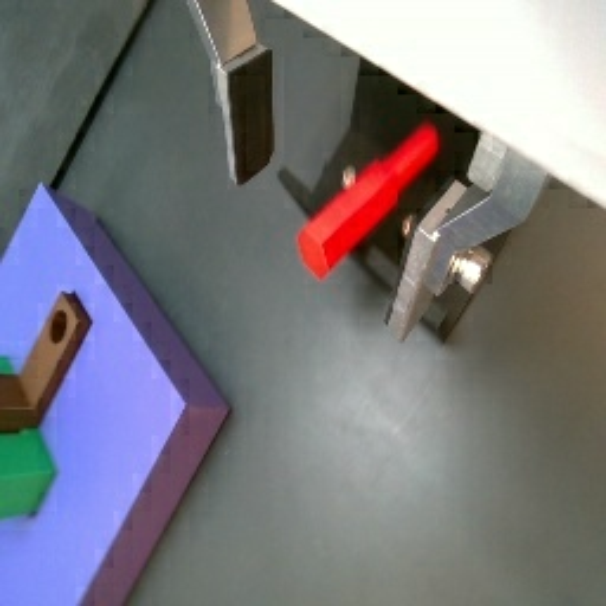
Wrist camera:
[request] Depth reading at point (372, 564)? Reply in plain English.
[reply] From the viewpoint of this photo, point (372, 564) is 220 mm away.
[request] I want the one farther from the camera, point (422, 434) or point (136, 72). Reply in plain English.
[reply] Of point (422, 434) and point (136, 72), the one farther from the camera is point (136, 72).
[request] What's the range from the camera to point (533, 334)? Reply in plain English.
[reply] Point (533, 334) is at a depth of 207 mm.
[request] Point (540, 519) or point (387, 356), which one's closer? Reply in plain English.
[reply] Between point (387, 356) and point (540, 519), the one that comes first in depth is point (540, 519).
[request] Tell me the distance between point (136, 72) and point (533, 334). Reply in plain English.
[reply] Point (136, 72) and point (533, 334) sit about 402 mm from each other.
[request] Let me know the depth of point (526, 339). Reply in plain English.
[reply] The camera's distance to point (526, 339) comes out to 208 mm.
